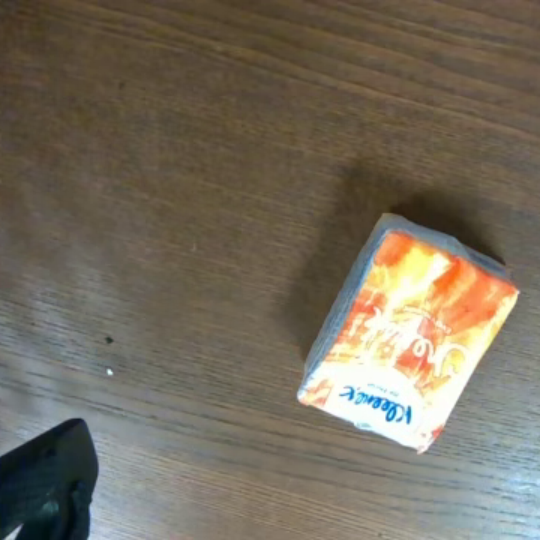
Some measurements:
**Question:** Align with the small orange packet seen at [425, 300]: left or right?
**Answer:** right

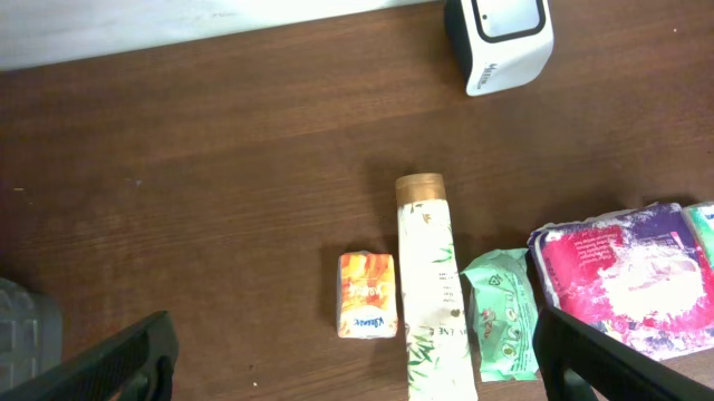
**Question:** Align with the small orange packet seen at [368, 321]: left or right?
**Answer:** right

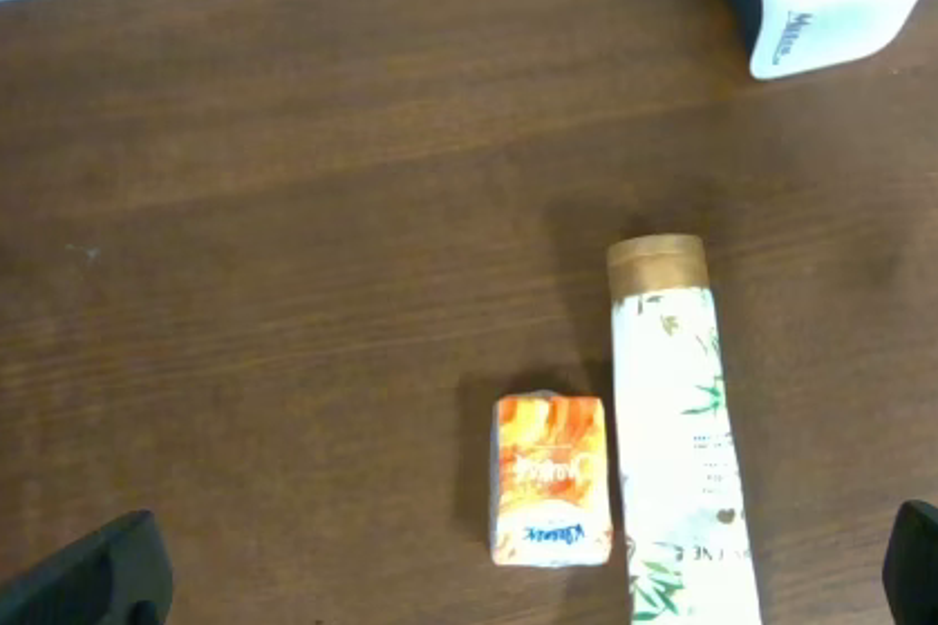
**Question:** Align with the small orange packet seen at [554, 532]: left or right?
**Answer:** right

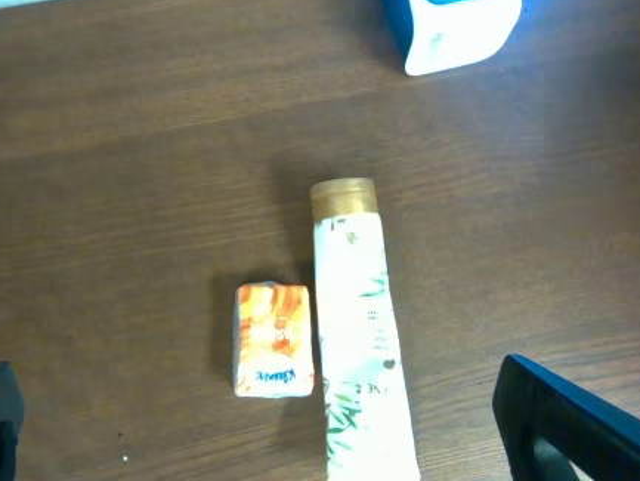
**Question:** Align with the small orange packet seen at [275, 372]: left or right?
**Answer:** right

